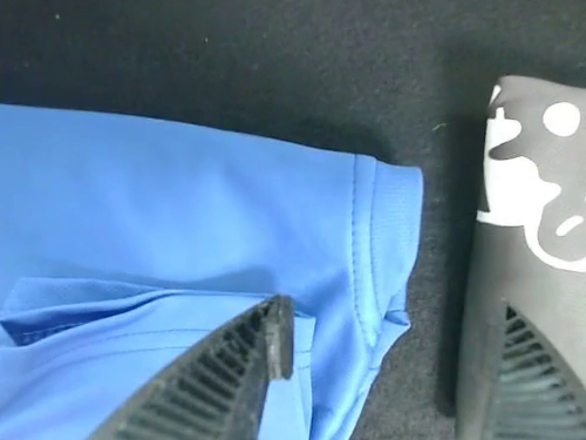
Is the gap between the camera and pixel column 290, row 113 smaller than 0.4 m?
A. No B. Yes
B
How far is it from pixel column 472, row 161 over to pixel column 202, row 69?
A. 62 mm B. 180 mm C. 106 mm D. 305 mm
C
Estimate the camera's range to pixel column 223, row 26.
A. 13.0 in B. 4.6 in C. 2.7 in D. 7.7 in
D
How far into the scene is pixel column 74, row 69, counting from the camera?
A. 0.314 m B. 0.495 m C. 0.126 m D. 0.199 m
D
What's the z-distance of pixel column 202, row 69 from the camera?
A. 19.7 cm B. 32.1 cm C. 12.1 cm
A
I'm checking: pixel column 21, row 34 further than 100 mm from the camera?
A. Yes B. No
A
